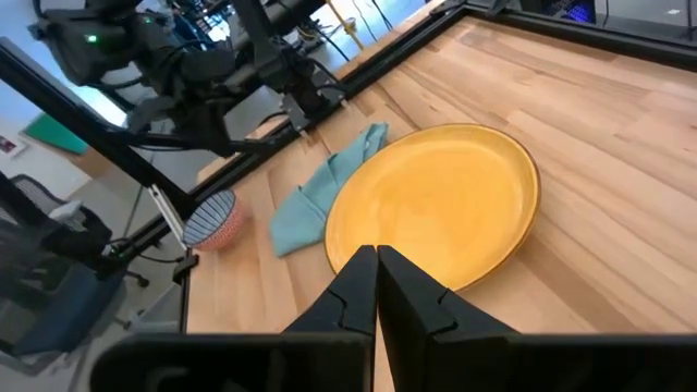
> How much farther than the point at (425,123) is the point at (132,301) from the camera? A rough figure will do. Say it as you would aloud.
one hundred sixty-six centimetres
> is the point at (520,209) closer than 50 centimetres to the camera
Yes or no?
yes
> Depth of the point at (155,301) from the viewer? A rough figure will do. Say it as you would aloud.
two hundred twelve centimetres
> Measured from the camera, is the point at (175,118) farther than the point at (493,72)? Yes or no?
no
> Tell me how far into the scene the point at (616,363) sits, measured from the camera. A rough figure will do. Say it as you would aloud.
four centimetres
